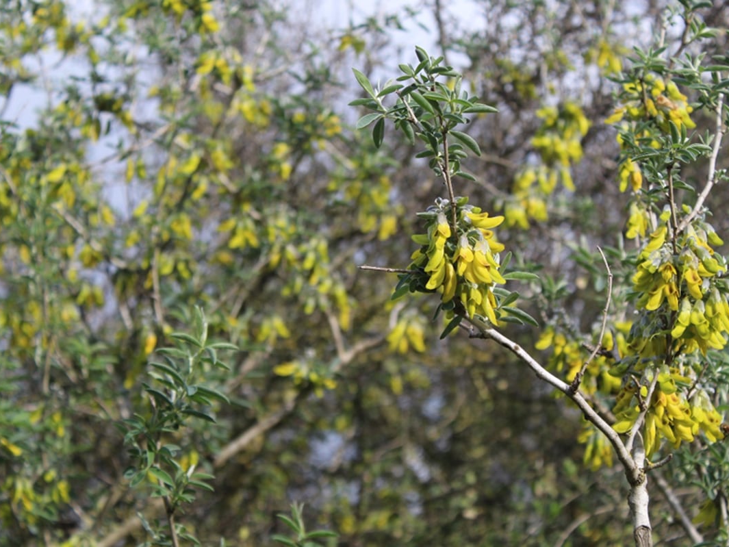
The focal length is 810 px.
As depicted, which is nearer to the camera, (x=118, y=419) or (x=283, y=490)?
(x=118, y=419)

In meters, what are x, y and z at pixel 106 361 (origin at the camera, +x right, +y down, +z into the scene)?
(-1.10, 0.38, 3.46)

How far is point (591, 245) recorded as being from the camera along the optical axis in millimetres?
4575

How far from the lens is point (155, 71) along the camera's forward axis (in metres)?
6.35

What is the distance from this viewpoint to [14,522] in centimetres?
354

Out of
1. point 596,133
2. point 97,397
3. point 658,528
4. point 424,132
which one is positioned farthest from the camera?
point 596,133

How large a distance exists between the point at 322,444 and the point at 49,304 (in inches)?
107

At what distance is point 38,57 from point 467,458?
3.48 metres

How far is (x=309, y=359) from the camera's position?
3841 mm

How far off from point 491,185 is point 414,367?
5.03 ft

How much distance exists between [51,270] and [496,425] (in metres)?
2.98

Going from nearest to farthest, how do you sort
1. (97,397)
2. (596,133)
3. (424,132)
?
(424,132)
(97,397)
(596,133)

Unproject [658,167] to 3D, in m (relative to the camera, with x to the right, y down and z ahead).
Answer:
(0.66, -0.24, 1.81)

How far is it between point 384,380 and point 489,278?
144 inches

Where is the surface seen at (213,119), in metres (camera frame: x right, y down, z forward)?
(-0.99, -1.00, 5.29)

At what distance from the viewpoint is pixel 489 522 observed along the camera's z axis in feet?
15.0

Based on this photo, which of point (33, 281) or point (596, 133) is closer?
point (33, 281)

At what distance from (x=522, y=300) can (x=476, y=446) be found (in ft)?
10.0

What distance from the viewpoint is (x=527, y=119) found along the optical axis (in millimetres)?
4585

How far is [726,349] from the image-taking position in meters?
2.28

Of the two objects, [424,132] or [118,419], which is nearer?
[424,132]

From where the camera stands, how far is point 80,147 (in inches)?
163

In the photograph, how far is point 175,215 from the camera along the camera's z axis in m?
3.72
